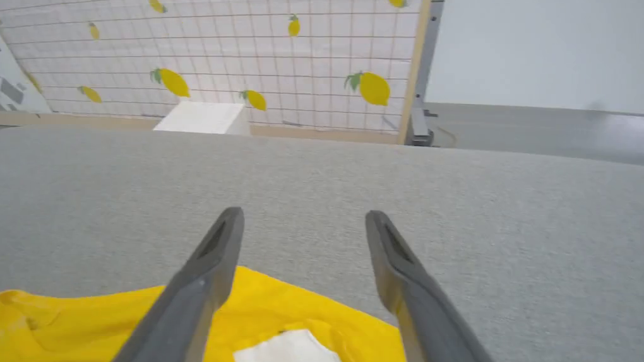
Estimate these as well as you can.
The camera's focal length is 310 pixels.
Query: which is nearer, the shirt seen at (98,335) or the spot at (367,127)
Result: shirt seen at (98,335)
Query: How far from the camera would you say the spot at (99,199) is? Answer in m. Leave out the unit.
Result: 0.310
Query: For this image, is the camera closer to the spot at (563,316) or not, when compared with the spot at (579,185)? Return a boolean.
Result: true
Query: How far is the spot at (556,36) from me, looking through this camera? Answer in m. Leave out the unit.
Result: 0.856
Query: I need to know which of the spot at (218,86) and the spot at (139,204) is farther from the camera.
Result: spot at (218,86)
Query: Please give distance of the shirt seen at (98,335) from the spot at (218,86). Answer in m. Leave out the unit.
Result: 0.819
